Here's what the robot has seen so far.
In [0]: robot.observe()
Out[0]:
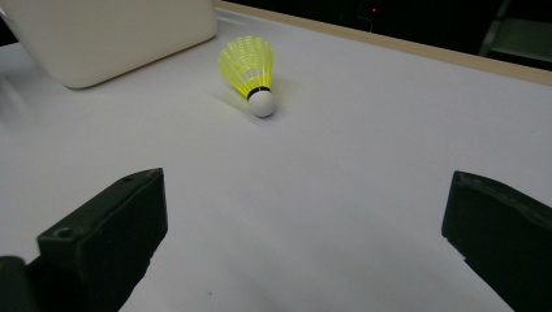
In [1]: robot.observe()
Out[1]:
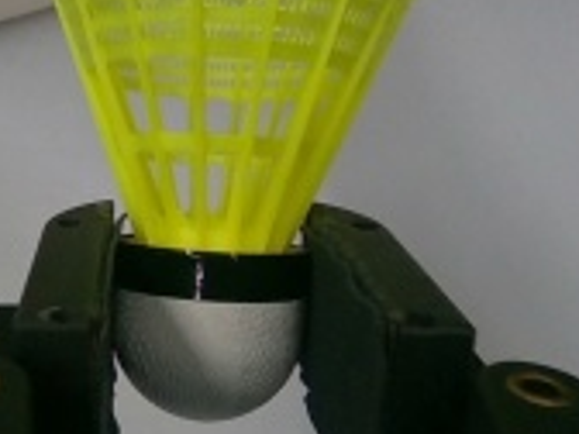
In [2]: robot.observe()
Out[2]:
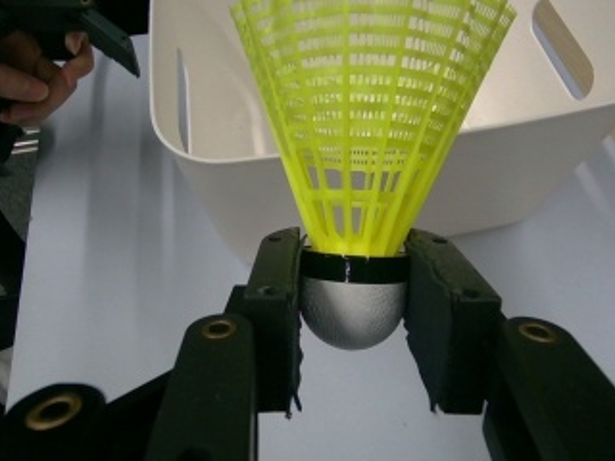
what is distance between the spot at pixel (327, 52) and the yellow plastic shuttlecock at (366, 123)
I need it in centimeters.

1.3cm

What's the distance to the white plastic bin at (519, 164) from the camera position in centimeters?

22.8cm

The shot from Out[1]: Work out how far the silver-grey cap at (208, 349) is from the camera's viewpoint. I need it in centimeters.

8.3cm

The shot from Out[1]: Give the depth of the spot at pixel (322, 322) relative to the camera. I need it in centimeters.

8.9cm

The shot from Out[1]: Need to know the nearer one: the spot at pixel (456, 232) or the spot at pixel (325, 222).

the spot at pixel (325, 222)

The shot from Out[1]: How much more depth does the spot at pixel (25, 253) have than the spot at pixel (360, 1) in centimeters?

18.6cm

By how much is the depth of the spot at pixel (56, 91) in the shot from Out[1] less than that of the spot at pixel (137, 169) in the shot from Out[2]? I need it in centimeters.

8.0cm

